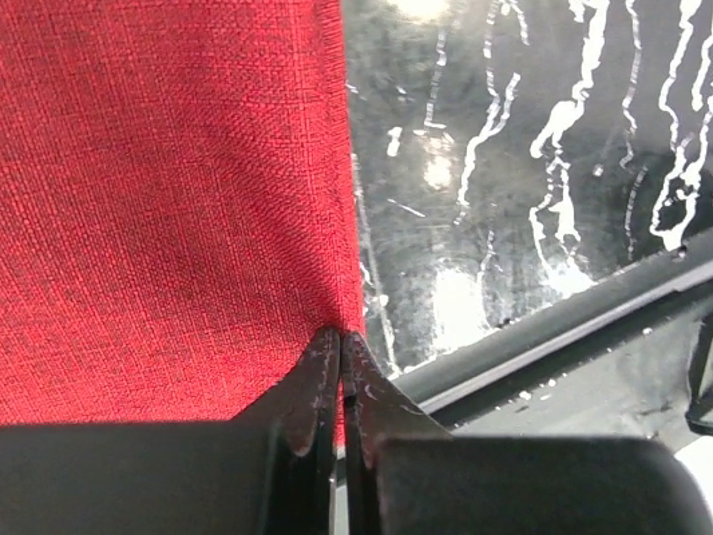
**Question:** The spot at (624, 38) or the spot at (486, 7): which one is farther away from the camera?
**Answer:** the spot at (624, 38)

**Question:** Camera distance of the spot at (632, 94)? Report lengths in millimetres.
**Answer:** 183 mm

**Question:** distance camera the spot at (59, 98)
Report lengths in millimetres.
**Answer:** 111 mm

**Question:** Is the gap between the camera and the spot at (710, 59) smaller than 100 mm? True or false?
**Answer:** false

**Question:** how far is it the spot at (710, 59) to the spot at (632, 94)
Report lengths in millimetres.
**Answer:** 37 mm

